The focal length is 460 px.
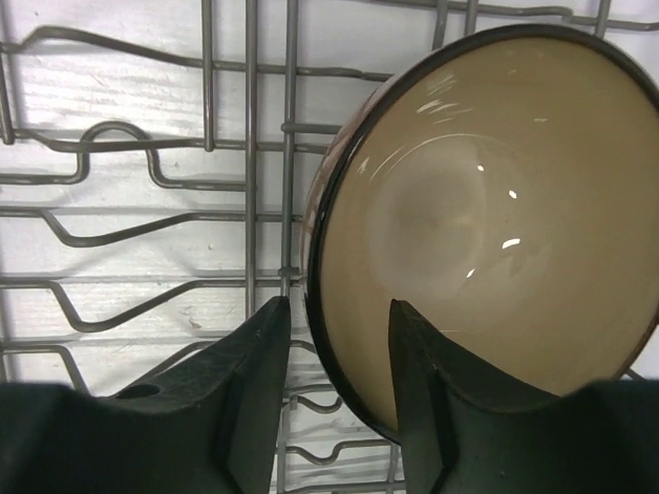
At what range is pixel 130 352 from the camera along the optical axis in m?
0.20

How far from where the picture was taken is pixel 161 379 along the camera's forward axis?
0.08 meters

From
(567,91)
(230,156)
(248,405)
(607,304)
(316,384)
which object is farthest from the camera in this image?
(316,384)

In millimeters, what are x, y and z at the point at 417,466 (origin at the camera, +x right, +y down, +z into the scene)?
(18, 44, 90)

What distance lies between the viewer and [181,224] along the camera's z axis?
0.19 m

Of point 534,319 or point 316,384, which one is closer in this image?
point 534,319

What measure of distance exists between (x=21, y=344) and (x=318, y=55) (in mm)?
169

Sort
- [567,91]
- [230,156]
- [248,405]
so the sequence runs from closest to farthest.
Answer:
[248,405] < [567,91] < [230,156]

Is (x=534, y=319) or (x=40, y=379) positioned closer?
(x=534, y=319)

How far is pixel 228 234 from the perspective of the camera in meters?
0.19

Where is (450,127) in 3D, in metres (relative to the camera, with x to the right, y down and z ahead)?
(0.042, -0.041, 0.154)

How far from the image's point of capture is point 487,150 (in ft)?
0.54

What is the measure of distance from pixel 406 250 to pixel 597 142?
2.96 inches

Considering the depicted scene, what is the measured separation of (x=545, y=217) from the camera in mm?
165

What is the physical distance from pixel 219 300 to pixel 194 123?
7.4 cm

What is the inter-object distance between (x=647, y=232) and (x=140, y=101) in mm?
184

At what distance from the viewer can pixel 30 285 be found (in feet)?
0.60

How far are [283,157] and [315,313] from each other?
0.277 feet

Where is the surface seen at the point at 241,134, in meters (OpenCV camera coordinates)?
(-0.034, -0.044, 0.180)

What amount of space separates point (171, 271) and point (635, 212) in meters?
0.17

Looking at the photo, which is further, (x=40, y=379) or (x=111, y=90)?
(x=40, y=379)

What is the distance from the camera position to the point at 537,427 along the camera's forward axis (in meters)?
0.04

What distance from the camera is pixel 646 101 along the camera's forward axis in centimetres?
12.6
